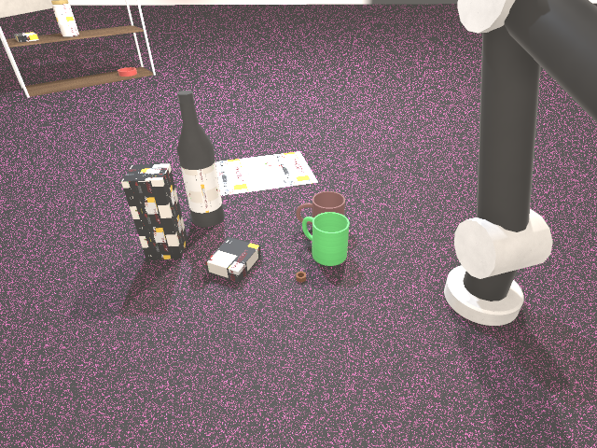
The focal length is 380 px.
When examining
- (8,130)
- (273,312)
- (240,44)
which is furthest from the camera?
(240,44)

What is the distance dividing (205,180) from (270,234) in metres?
0.186

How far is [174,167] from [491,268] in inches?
35.85

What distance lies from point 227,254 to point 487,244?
1.547 feet

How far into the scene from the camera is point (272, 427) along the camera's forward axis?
52.1 cm

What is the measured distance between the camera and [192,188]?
2.774 ft

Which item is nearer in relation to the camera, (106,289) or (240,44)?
(106,289)

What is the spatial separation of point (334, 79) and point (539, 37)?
155.3cm

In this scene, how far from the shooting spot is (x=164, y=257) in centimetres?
80.7

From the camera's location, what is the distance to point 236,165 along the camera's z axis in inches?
45.75

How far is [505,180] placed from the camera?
563 millimetres

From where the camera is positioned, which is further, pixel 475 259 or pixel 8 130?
pixel 8 130

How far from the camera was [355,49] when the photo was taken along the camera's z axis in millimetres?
2472

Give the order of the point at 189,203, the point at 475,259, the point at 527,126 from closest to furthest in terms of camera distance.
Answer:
1. the point at 527,126
2. the point at 475,259
3. the point at 189,203

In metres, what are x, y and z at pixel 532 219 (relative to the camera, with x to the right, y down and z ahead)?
(0.363, -0.007, 0.599)

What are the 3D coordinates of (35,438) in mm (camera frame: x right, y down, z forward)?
(-352, 287, 516)

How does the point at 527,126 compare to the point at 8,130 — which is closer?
the point at 527,126

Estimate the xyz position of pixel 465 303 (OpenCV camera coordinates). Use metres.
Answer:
(0.284, 0.135, 0.653)

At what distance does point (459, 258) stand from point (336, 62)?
72.72 inches

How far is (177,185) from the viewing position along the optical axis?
3.513 feet

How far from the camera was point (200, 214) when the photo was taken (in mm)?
884

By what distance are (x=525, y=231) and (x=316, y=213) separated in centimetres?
39.9

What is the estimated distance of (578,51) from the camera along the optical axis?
40.6 cm
